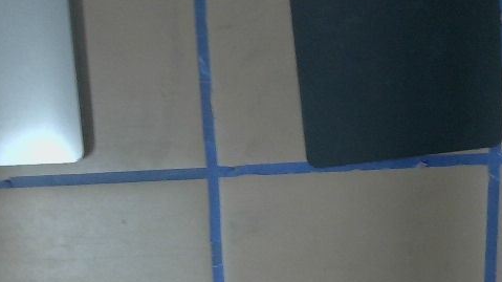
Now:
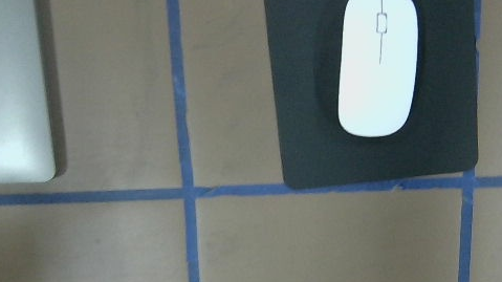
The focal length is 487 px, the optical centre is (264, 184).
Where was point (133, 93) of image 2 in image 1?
[159, 74]
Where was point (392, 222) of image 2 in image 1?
[417, 201]
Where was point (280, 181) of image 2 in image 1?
[303, 160]
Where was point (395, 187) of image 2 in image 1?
[419, 164]
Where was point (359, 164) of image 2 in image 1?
[383, 141]
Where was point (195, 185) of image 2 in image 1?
[219, 164]
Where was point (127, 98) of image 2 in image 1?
[152, 79]
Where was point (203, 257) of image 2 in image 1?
[227, 237]
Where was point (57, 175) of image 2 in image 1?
[84, 156]
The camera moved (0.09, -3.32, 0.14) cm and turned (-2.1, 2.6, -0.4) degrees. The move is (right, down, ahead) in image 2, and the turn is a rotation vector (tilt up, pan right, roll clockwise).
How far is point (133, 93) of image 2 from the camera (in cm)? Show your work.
Match in image 1: (159, 74)
Lens distortion: small
Corrected for the turn = (159, 74) rotated by (2.1, -2.6, 0.4) degrees = (135, 53)
Parallax in y = 53 − 93 = -40 px
Pixels from centre = 53 − 184 = -131 px
Depth = (focal length × move down − pixels from centre × move ahead) / parallax = (487 × (-3.32) − (-131) × 0.14) / (-40) = (-1616.84 − (-18.34)) / (-40) = -1598.5 / (-40) = 40.0 cm
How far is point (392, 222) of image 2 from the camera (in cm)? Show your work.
Match in image 1: (417, 201)
Lens distortion: small
Corrected for the turn = (417, 201) rotated by (2.1, -2.6, 0.4) degrees = (393, 184)
Parallax in y = 184 − 222 = -38 px
Pixels from centre = 184 − 184 = 0 px
Depth = (focal length × move down − pixels from centre × move ahead) / parallax = (487 × (-3.32) − 0 × 0.14) / (-38) = (-1616.84 − 0) / (-38) = -1616.84 / (-38) = 42.5 cm
